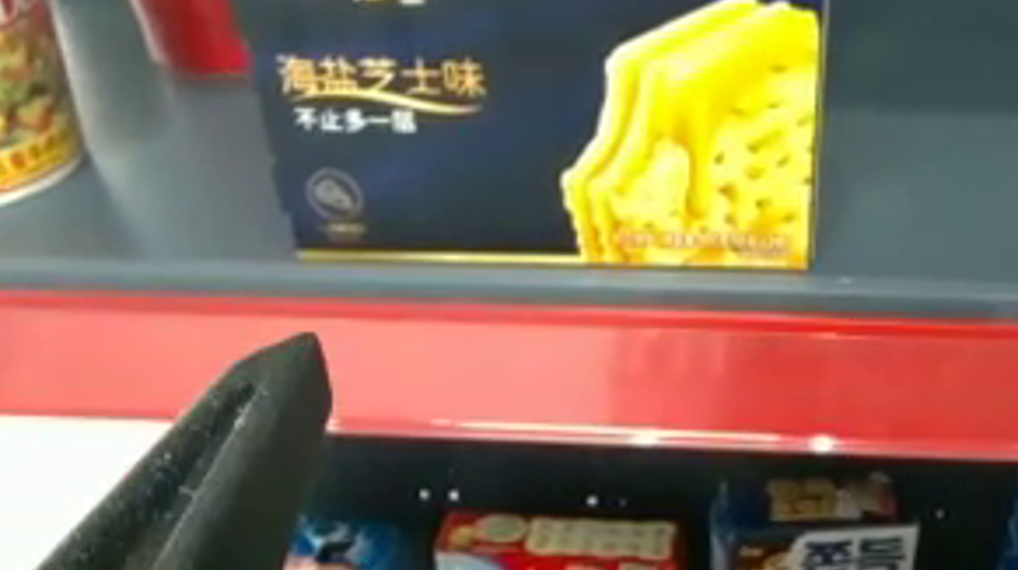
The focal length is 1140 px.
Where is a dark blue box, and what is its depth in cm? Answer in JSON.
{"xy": [554, 71], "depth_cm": 31.6}
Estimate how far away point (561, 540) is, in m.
0.700
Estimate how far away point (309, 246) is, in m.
0.357
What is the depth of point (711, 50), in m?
0.308
